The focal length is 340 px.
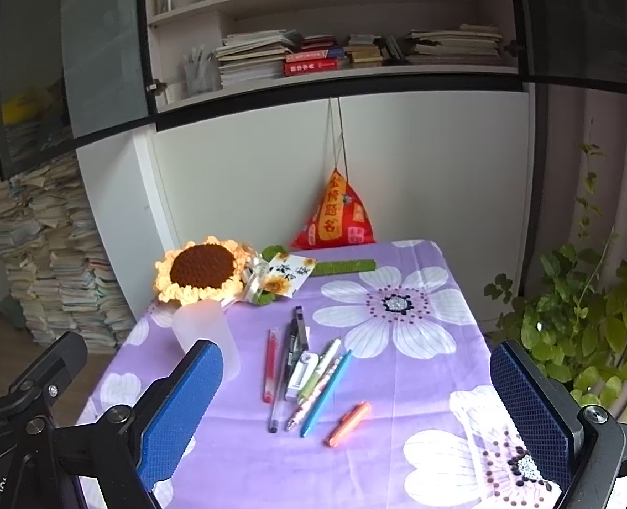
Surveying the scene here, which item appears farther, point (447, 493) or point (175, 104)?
point (175, 104)

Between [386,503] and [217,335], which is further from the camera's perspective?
[217,335]

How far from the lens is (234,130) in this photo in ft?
2.700

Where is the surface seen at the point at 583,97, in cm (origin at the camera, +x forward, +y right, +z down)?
(57.3, 64.7, -38.8)

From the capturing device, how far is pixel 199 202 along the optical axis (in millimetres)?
923

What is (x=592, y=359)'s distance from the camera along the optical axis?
0.499 metres

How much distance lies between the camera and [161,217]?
917 millimetres

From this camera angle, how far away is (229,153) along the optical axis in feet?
2.794

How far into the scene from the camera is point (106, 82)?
739 mm

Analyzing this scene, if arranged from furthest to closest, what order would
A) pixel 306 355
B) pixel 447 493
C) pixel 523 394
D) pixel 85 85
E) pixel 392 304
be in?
pixel 85 85, pixel 392 304, pixel 306 355, pixel 447 493, pixel 523 394

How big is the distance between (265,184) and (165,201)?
0.313 meters

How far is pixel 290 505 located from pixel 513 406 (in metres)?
0.286

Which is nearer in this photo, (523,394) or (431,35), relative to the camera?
(523,394)

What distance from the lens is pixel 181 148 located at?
852 millimetres

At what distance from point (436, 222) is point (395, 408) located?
662mm

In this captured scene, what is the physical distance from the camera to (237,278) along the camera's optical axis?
61.9 cm

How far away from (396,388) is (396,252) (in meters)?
0.345

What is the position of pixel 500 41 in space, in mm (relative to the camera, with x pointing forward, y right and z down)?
(743, 526, -629)

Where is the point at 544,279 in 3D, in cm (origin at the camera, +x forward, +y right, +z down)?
(57.8, 46.7, 5.4)

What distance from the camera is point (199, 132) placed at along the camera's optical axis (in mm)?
829

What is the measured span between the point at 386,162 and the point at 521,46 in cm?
51.2

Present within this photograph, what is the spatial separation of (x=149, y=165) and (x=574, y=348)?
112.2cm

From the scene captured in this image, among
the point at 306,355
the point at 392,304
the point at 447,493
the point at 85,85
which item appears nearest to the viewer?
the point at 447,493
